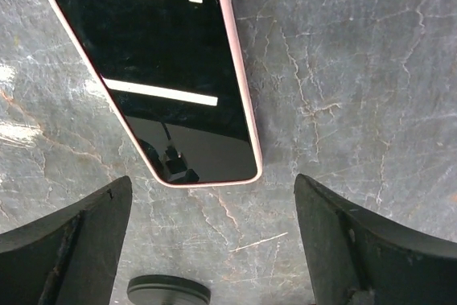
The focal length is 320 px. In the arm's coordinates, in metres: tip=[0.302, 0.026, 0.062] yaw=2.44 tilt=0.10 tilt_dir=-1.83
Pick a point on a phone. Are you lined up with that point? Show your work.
Phone: pixel (147, 17)
Where the gripper would land: (215, 124)
Error right in the image ≈ -0.028 m
Error up in the image ≈ 0.061 m
Image right, in the arm's axes = (cos(yaw), sin(yaw)) = (cos(2.44), sin(2.44)) = (-0.764, 0.645)
Image up, in the arm's axes = (-sin(yaw), cos(yaw)) = (-0.645, -0.764)
Move = error right × image right + error up × image up = -0.028 × (-0.764, 0.645) + 0.061 × (-0.645, -0.764) = (-0.018, -0.065) m
New position = tip + move = (0.302, 0.026) + (-0.018, -0.065) = (0.284, -0.039) m
Distance to move = √((-0.018)² + (-0.065)²) = 0.067 m
Lined up (within 0.02 m)? 0.067 ≥ 0.02, so no
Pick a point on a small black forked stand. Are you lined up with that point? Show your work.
Small black forked stand: pixel (168, 296)
Where the gripper would land: (215, 124)
Error right in the image ≈ -0.060 m
Error up in the image ≈ -0.288 m
Image right, in the arm's axes = (cos(yaw), sin(yaw)) = (cos(2.44), sin(2.44)) = (-0.764, 0.645)
Image up, in the arm's axes = (-sin(yaw), cos(yaw)) = (-0.645, -0.764)
Move = error right × image right + error up × image up = -0.060 × (-0.764, 0.645) + (-0.288) × (-0.645, -0.764) = (0.232, 0.181) m
New position = tip + move = (0.302, 0.026) + (0.232, 0.181) = (0.534, 0.207) m
Distance to move = √(0.232² + 0.181²) = 0.294 m
Lined up (within 0.02 m)? 0.294 ≥ 0.02, so no
